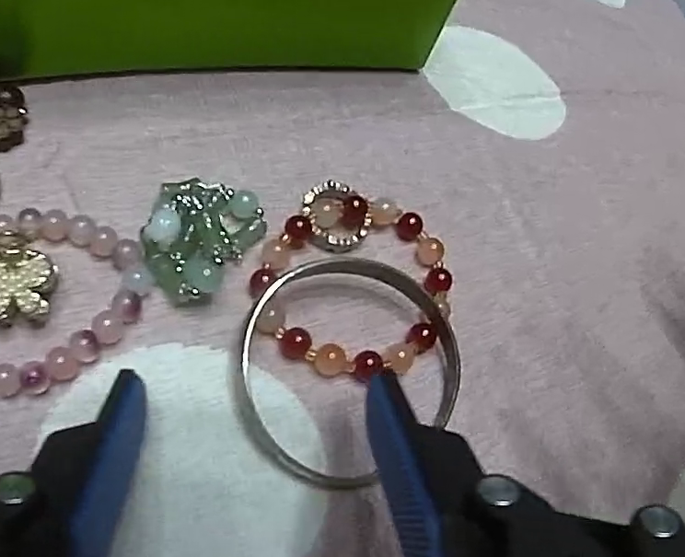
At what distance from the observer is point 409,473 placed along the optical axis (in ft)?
0.302

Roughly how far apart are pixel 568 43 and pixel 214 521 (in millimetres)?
277

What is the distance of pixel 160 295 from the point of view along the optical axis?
0.474 feet

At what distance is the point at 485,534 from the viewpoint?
0.078 m

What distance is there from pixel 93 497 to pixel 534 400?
129mm

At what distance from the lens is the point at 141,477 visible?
0.402 feet

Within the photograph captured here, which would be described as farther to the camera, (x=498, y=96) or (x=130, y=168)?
(x=498, y=96)

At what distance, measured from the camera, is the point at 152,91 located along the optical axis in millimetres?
174

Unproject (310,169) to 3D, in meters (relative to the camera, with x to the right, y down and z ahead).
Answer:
(-0.010, -0.034, 0.177)

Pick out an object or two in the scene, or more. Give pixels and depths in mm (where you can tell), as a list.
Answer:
- gold butterfly charm [33,290]: 123 mm
- red-and-orange bead bracelet [351,281]
- plain silver metal bangle [351,373]

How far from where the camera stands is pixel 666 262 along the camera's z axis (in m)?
0.212

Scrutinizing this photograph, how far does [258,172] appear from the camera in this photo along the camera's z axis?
171 millimetres

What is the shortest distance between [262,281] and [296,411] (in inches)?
1.43

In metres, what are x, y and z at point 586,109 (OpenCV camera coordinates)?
(0.119, -0.077, 0.243)

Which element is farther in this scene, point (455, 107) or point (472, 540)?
point (455, 107)

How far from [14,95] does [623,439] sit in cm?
22.7

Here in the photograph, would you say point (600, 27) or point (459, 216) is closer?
point (459, 216)

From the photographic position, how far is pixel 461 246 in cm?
18.1
